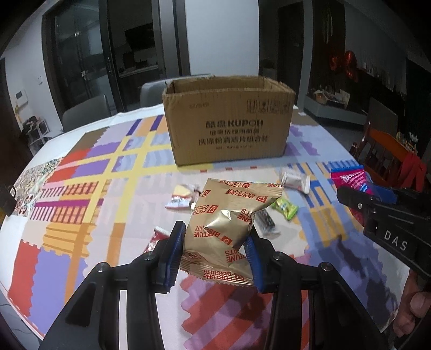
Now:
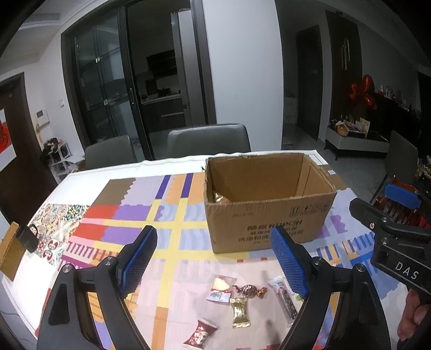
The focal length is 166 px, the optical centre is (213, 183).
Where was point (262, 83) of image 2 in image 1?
[238, 47]
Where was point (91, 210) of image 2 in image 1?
[66, 159]
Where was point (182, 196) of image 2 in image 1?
[151, 129]
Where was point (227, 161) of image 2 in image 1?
[190, 83]
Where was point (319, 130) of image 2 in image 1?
[298, 99]
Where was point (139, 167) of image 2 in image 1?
[114, 119]
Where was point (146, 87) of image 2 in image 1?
[123, 60]
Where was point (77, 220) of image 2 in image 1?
[52, 170]
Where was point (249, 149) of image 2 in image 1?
hidden
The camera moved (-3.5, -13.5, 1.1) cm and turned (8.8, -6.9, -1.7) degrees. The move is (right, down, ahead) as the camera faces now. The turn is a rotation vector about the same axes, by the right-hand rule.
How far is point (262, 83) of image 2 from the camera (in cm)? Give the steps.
Match in image 1: (238, 47)
Lens distortion: too large to triangulate
Depth ≈ 113.1 cm
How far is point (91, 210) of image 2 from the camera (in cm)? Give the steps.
Match in image 1: (66, 159)
Lens distortion: too large to triangulate
Depth ≈ 48.3 cm
